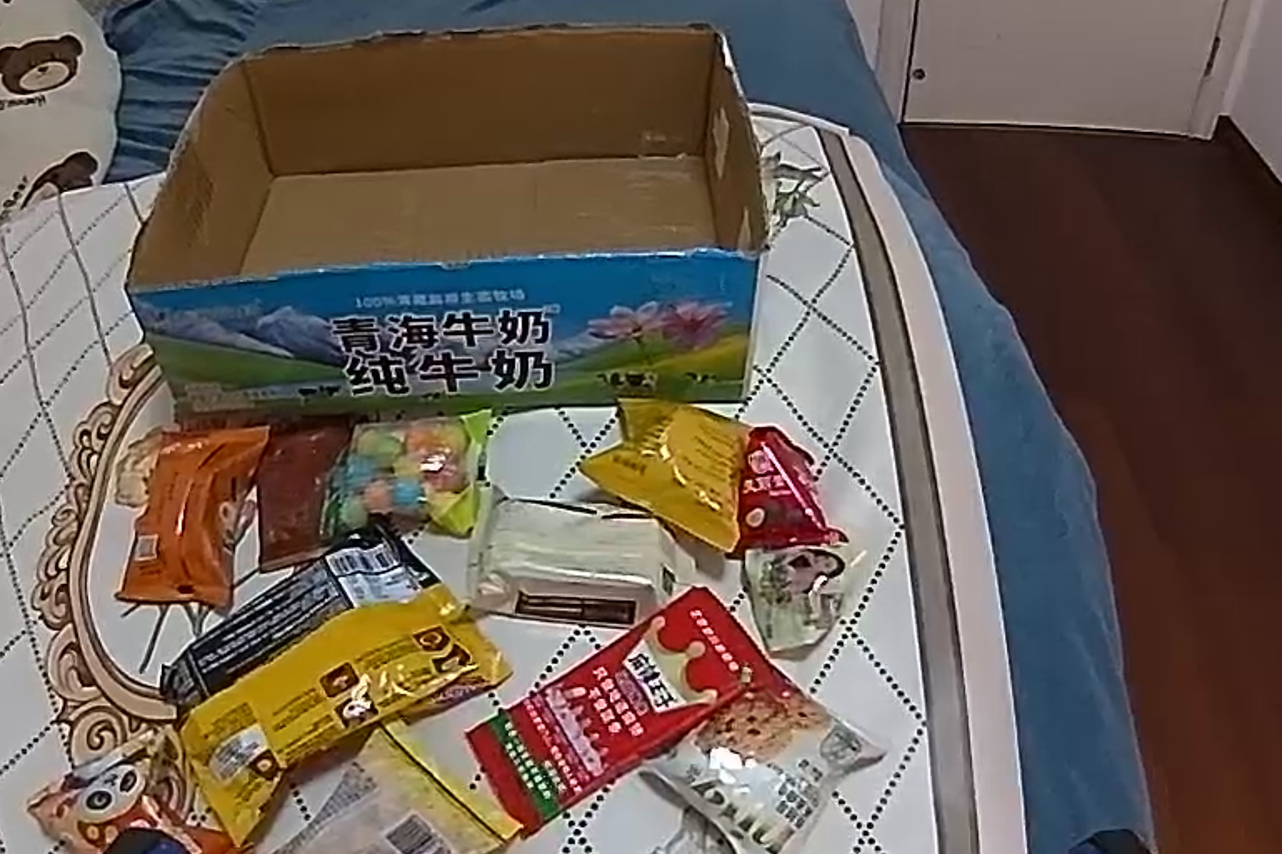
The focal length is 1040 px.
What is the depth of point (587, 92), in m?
0.578
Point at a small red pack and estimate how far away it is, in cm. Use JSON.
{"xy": [619, 706], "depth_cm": 37.6}
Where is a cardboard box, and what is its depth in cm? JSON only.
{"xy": [397, 224], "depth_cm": 56.9}
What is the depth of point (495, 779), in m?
0.375
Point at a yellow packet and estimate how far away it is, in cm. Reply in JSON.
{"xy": [676, 466], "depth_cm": 41.2}
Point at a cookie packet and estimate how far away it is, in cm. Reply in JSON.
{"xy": [545, 562], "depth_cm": 40.3}
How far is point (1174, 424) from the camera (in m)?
1.397
